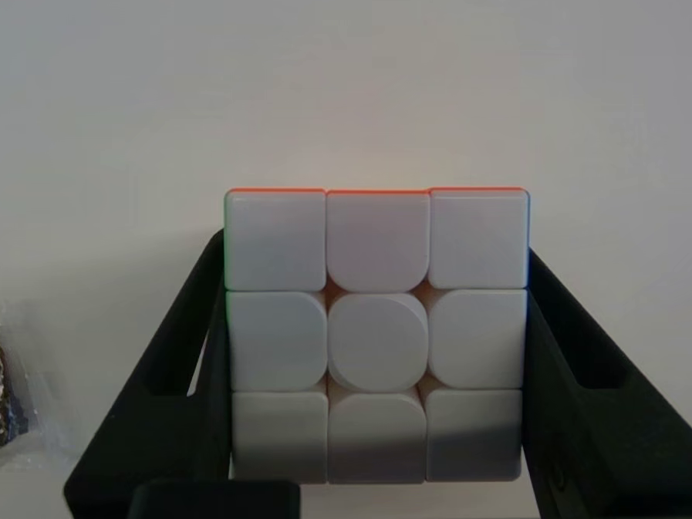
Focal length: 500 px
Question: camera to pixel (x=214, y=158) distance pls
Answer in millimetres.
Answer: ~175 millimetres.

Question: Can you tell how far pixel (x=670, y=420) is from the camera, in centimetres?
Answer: ~7.8 centimetres.

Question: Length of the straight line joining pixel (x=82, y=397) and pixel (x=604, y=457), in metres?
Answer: ~0.165 metres.

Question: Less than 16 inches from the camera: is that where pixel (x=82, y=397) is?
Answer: Yes.

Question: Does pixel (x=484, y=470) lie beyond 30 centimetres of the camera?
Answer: No.

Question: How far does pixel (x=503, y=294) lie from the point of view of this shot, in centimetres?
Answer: ~10.2 centimetres.

